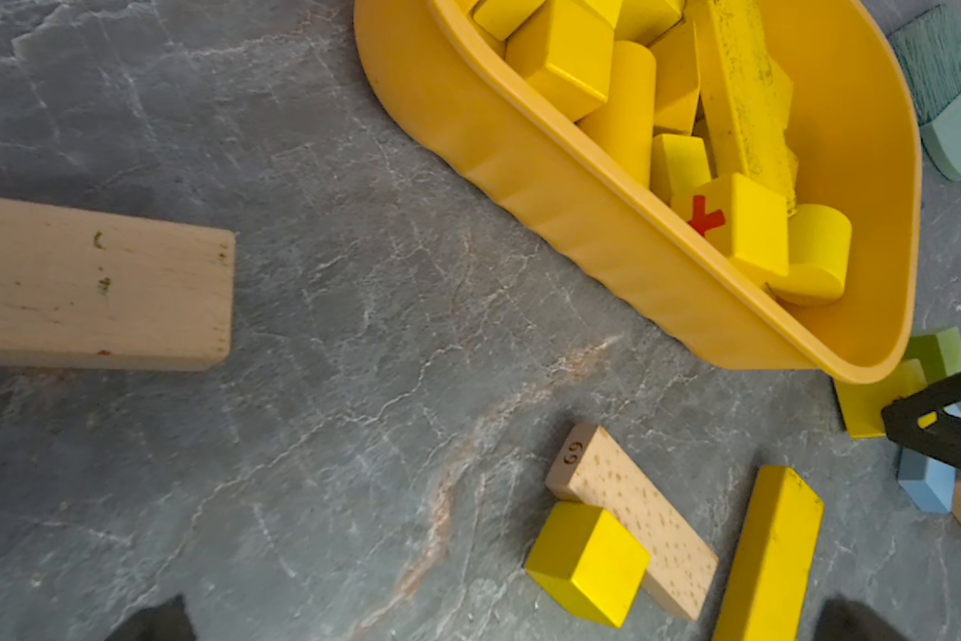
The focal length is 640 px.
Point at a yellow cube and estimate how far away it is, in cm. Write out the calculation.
Position in the image: (588, 559)
Endpoints: (539, 537), (639, 587)
Span in pixels = √((639 - 539)² + (587 - 537)²) = 112 px
Real span ≈ 3.4 cm
Depth = focal length × real span / span in pixels = 640 × 3.4 / 112 = 19.4 cm
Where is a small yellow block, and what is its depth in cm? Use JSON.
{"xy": [772, 567], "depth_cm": 25.9}
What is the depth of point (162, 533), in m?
0.161
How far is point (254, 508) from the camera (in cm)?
17.3
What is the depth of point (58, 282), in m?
0.133
